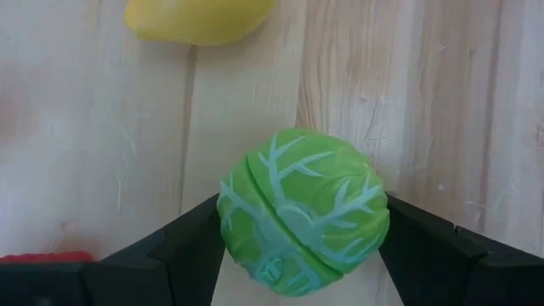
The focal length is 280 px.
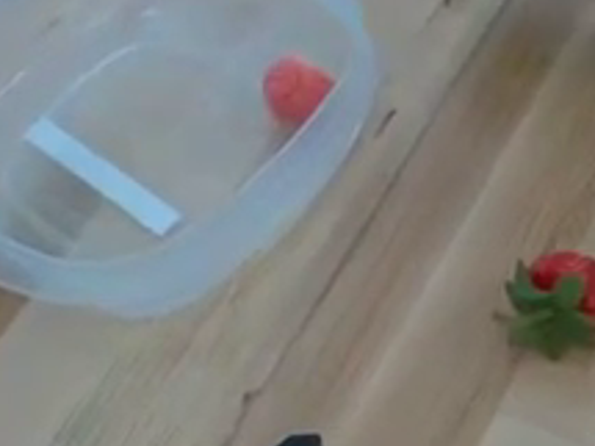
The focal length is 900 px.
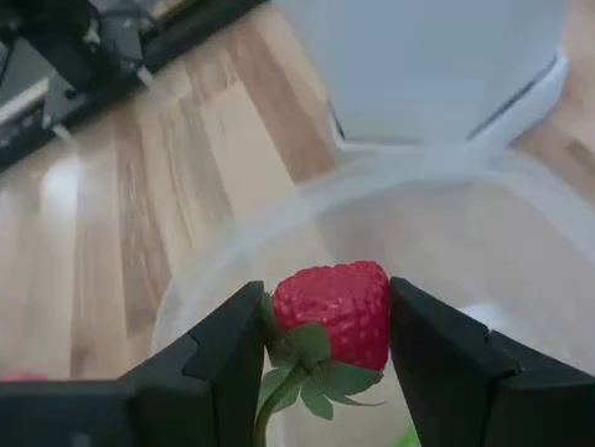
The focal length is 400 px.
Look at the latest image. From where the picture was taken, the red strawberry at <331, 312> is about 9.0 cm away.
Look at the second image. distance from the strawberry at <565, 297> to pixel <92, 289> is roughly 15.4 cm
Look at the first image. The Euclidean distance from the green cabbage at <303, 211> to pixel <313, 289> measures 2.6 cm.
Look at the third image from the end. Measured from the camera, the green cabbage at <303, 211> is 7.5 cm away.
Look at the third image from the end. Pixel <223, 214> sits 8.5 cm from the camera.
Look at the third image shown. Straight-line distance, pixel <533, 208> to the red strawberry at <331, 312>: 13.9 cm.
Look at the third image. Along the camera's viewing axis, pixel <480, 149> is 19.5 cm out.
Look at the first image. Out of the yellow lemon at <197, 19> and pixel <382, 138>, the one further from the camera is pixel <382, 138>.
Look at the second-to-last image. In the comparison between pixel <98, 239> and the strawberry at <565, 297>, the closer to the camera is the strawberry at <565, 297>.
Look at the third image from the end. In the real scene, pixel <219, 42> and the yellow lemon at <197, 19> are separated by 1.3 cm, point to point.
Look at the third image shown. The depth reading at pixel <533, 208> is 18.4 cm.
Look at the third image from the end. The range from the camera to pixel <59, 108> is 11.8 cm.
